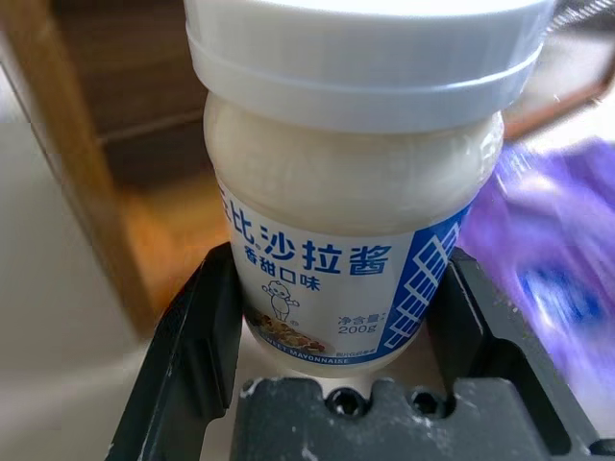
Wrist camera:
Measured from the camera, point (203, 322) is 0.072 m away.
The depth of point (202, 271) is 0.083 m.
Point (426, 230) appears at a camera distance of 0.062 m.
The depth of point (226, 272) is 0.083 m.
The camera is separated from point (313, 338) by 0.080 m.
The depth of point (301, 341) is 0.082 m.
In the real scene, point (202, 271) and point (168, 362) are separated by 0.023 m, point to point.
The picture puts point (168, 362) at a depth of 0.065 m.
